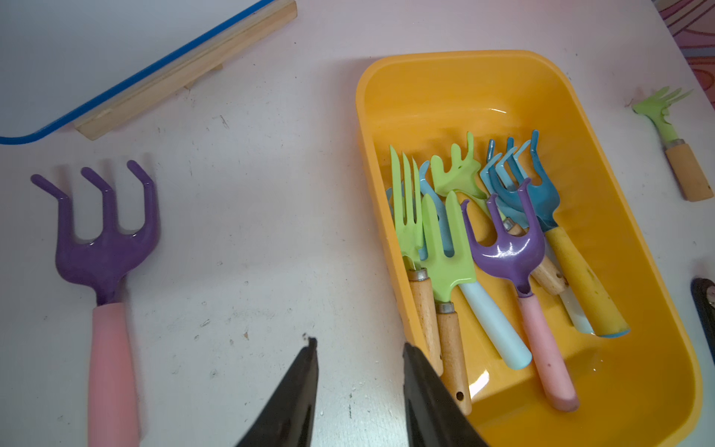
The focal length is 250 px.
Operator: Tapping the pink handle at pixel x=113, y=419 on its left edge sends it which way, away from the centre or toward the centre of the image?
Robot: Toward the centre
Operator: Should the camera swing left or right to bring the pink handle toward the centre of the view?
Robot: Left
